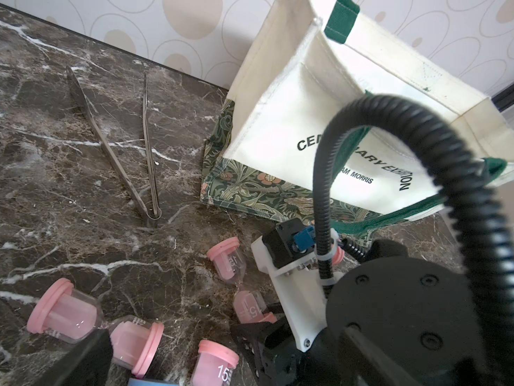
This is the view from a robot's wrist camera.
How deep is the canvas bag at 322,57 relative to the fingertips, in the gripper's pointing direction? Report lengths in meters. Only counting the approach direction, the canvas bag at 322,57 is forward of the fingertip plane by 0.147 m.
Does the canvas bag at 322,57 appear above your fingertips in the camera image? Yes.
